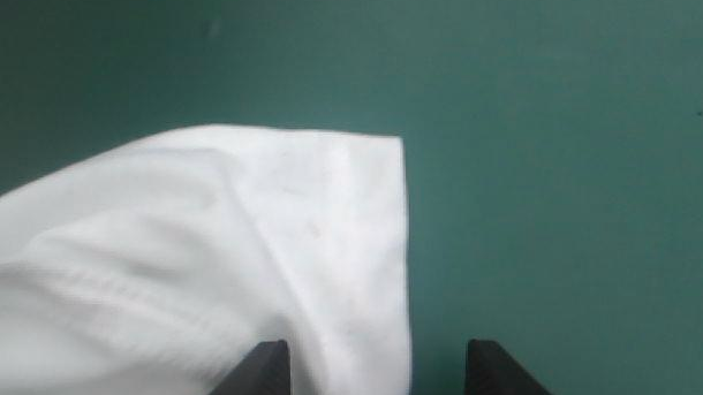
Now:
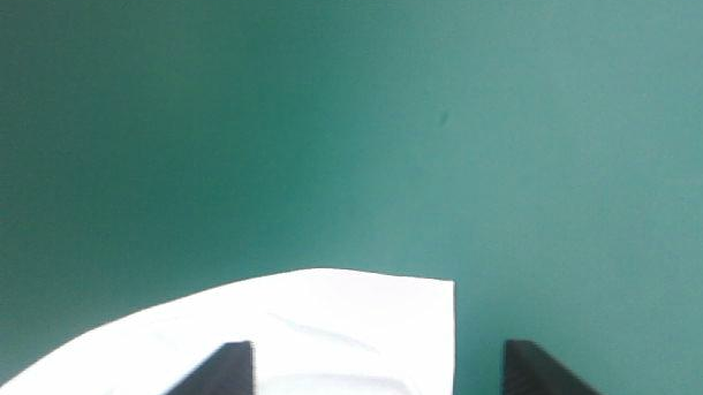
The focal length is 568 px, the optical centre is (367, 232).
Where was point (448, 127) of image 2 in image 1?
[210, 48]
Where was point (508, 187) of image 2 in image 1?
[304, 111]
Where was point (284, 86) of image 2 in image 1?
out of view
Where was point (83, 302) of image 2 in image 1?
out of view
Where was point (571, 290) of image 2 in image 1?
[412, 230]
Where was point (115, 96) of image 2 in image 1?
out of view
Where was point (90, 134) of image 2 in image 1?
out of view
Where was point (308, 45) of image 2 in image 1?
out of view
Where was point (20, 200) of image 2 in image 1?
out of view
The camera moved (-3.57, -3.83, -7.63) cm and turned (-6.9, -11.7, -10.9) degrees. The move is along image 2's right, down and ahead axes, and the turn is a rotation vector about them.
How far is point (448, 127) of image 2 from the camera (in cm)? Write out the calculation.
Same point in image 1: (210, 48)
Lens distortion: small
Without the rotation = (210, 48) rotated by (6.9, 11.7, 10.9) degrees = (369, -41)
Shift in y = -41 - 127 = -168 px
Pixels from centre = -41 - 232 = -273 px
Depth = (focal length * move down - pixels from centre * move ahead) / shift = (568 * (-3.83) - (-273) * (-7.63)) / (-168) = (-2175.44 - 2082.99) / (-168) = -4258.43 / (-168) = 25.3 cm
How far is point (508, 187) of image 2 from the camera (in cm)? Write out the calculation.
Same point in image 1: (304, 111)
Lens distortion: small
Without the rotation = (304, 111) rotated by (6.9, 11.7, 10.9) degrees = (451, 38)
Shift in y = 38 - 187 = -149 px
Pixels from centre = 38 - 232 = -194 px
Depth = (focal length * move down - pixels from centre * move ahead) / shift = (568 * (-3.83) - (-194) * (-7.63)) / (-149) = (-2175.44 - 1480.22) / (-149) = -3655.66 / (-149) = 24.5 cm
